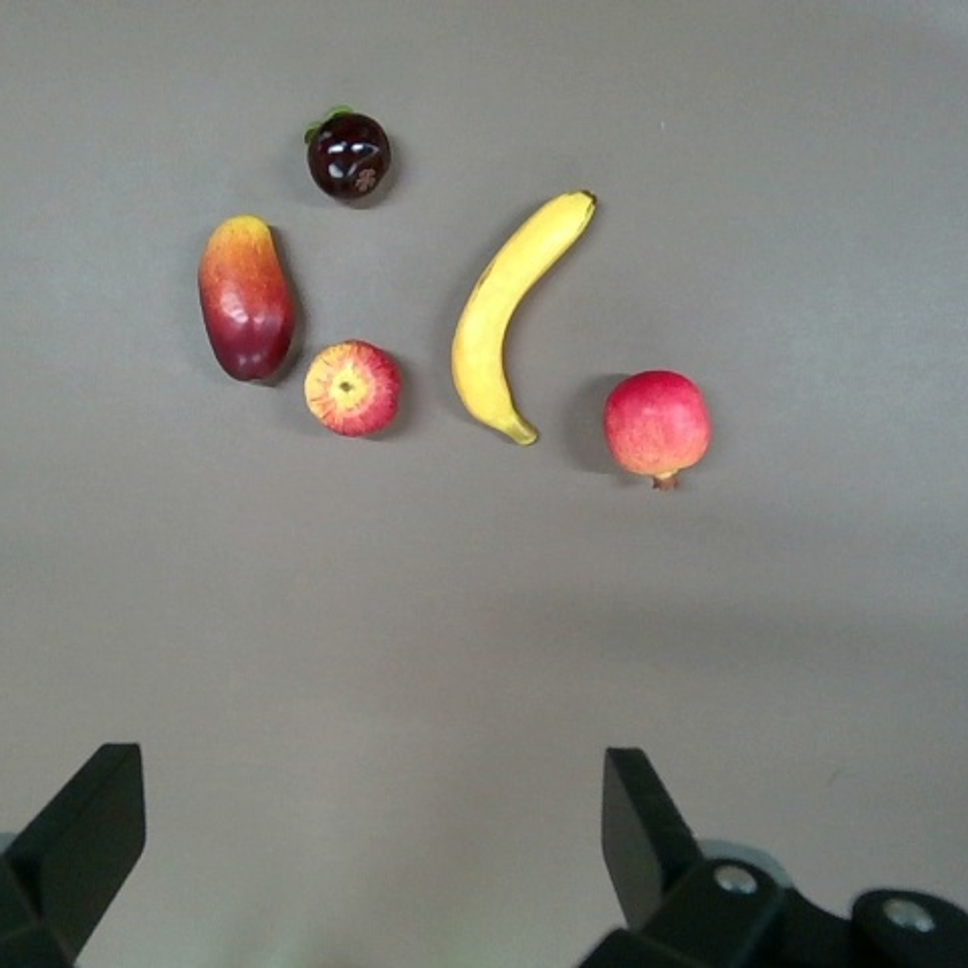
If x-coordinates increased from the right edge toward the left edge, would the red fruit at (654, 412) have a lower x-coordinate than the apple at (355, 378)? yes
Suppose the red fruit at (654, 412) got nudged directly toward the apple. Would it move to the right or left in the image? left
